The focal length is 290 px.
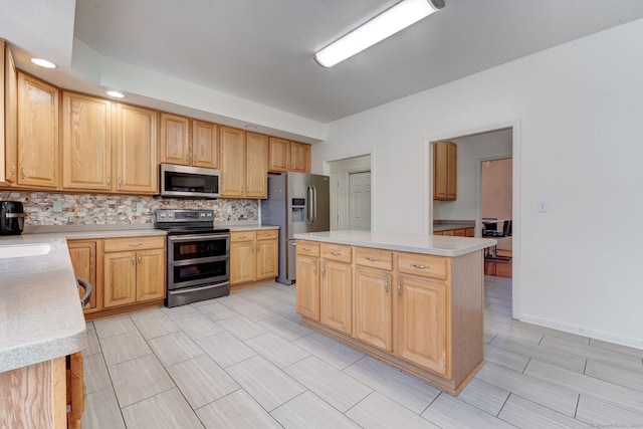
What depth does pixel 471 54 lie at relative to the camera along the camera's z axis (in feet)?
9.11

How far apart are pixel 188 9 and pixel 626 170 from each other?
145 inches

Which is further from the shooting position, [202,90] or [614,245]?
[202,90]

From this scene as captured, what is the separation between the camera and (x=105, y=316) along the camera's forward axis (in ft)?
9.80

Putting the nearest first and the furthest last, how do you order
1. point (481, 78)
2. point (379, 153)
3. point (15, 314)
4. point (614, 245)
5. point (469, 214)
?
point (15, 314) → point (614, 245) → point (481, 78) → point (379, 153) → point (469, 214)

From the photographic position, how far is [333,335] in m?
2.49

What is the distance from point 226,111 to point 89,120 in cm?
142

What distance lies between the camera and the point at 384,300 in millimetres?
2055

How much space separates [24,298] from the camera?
80 cm

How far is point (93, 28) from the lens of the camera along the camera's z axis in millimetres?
2342

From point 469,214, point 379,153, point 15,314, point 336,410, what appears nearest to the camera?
point 15,314

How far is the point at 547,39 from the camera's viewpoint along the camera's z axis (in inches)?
101

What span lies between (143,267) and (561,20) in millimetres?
4499

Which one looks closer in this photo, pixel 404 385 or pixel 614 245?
pixel 404 385

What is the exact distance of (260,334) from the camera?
2602 millimetres

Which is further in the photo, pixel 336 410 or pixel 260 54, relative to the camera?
pixel 260 54

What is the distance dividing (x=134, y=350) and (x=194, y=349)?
475 millimetres

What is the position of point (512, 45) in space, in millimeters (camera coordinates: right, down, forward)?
(1753, -1546, 2637)

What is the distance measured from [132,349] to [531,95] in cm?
426

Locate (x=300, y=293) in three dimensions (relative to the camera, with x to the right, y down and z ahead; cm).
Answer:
(-20, 75, 273)

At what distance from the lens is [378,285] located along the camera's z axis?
210cm

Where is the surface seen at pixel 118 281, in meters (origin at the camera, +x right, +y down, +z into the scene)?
(-2.12, 0.70, 2.99)

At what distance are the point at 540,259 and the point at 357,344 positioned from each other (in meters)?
1.98
